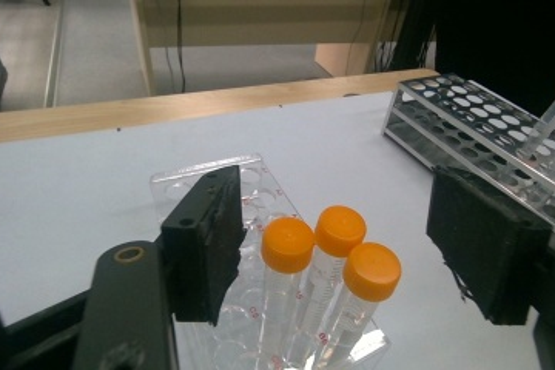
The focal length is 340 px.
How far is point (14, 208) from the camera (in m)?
0.269
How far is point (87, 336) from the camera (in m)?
0.048
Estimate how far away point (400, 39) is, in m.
1.469
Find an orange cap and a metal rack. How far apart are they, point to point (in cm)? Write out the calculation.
Orange cap: pixel (373, 269), depth ~ 12.5 cm
Metal rack: pixel (446, 111), depth ~ 34.4 cm
Offset across the image ~ 16.2 cm
Depth offset = 34.4 - 12.5 = 21.9 cm
Total distance = sqrt(offset across the image**2 + depth offset**2) = sqrt(16.2**2 + 21.9**2) = 27.2 cm
